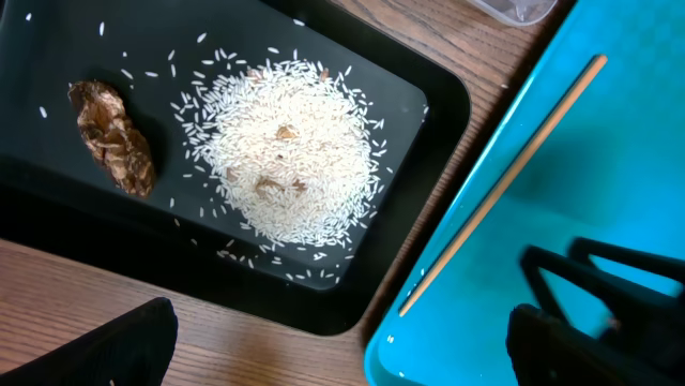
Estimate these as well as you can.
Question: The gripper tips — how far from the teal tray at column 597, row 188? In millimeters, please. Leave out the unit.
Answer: 276

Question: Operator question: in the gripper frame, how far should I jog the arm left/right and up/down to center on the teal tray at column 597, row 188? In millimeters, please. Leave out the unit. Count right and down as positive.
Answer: 204, 45

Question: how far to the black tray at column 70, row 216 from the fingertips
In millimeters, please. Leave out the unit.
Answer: 213

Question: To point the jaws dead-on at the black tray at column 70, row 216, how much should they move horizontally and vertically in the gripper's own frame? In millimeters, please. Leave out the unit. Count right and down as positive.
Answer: -173, 36

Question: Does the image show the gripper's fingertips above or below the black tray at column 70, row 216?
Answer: below

